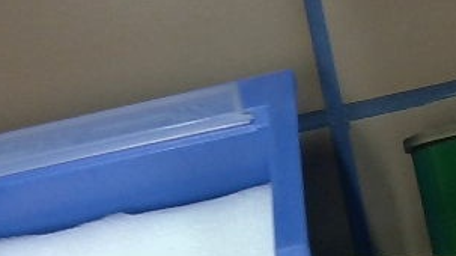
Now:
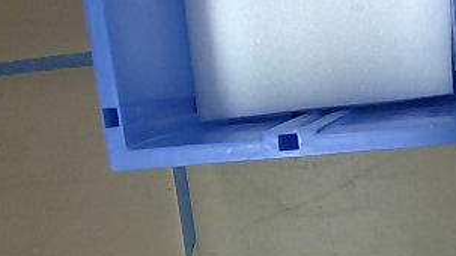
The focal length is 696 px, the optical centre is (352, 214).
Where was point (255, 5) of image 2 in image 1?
out of view
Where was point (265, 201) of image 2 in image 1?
out of view
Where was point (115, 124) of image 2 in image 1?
out of view
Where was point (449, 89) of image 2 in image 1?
out of view
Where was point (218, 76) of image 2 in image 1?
out of view
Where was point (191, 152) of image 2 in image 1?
out of view
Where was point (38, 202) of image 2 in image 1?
out of view
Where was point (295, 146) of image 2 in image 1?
out of view
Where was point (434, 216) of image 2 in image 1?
out of view
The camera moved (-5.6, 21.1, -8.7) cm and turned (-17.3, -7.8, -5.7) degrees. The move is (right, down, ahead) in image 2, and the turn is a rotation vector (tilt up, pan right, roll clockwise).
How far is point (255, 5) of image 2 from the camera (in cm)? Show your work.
Same point in image 1: out of view, so can't triangulate
Depth by eye ≈ 45.7 cm
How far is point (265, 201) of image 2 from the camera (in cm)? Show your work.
Same point in image 1: out of view, so can't triangulate
Depth by eye ≈ 51.8 cm
